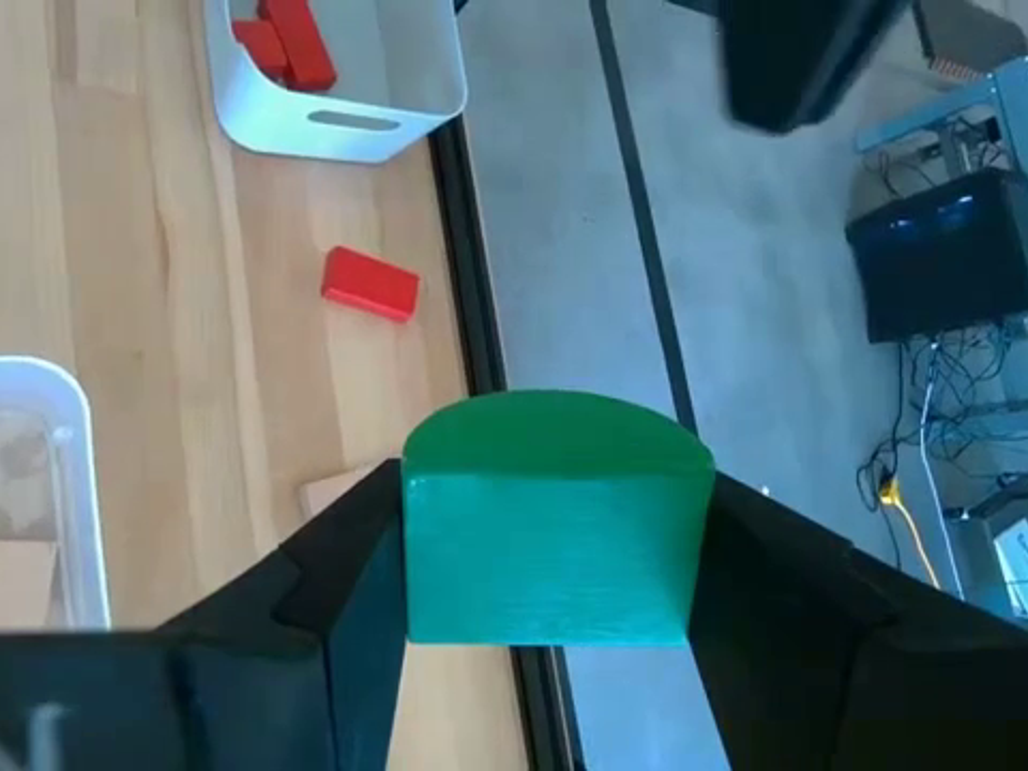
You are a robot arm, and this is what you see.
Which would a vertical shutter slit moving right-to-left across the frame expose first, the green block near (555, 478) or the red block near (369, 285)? the green block
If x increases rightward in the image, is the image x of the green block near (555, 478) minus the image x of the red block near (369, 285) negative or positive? positive
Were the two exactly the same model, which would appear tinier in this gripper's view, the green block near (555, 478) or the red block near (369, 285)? the red block
